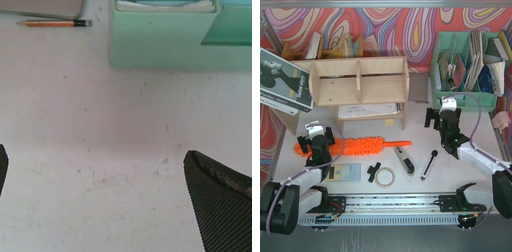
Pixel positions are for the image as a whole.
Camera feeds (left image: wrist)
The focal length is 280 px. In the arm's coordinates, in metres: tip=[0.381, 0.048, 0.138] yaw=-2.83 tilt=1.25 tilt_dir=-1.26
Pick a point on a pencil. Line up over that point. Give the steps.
Pencil: pixel (53, 24)
Going straight down, the gripper lands at: (98, 188)
Gap right in the image: about -0.052 m
Gap up in the image: about 0.181 m
Image right, in the arm's axes = (cos(yaw), sin(yaw)) = (cos(-2.83), sin(-2.83)) = (-0.952, -0.307)
Image up, in the arm's axes = (-sin(yaw), cos(yaw)) = (0.307, -0.952)
Move = gap right * image right + gap up * image up = -0.052 * (-0.952, -0.307) + 0.181 * (0.307, -0.952) = (0.105, -0.156) m
New position = tip + move = (0.381, 0.048) + (0.105, -0.156) = (0.486, -0.108) m
Length of the move = sqrt(0.105^2 + (-0.156)^2) = 0.188 m
Lined up before the move (within 0.02 m)? 0.188 >= 0.02, so no
